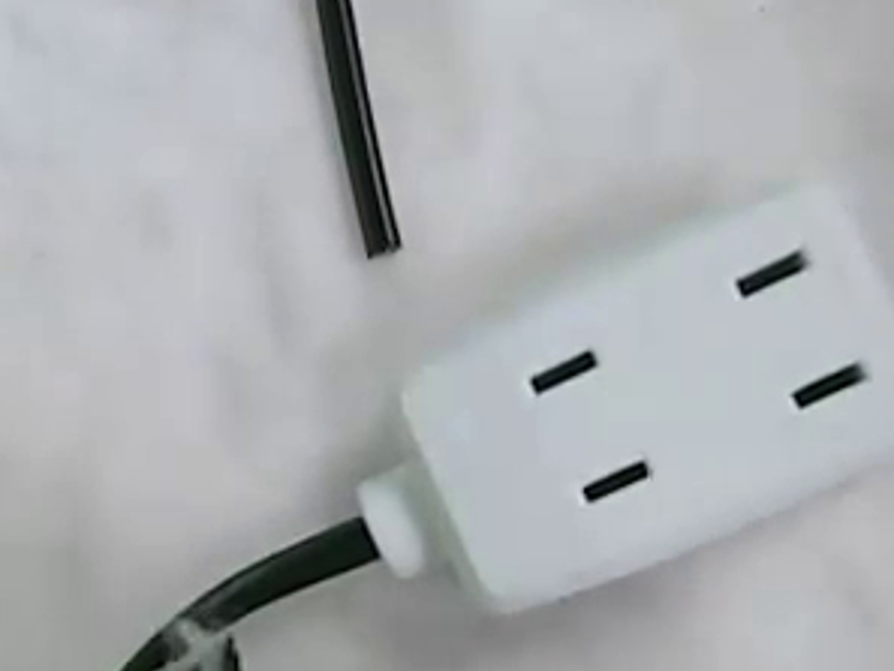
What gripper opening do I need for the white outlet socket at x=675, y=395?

29 mm.

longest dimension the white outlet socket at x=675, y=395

55 mm.

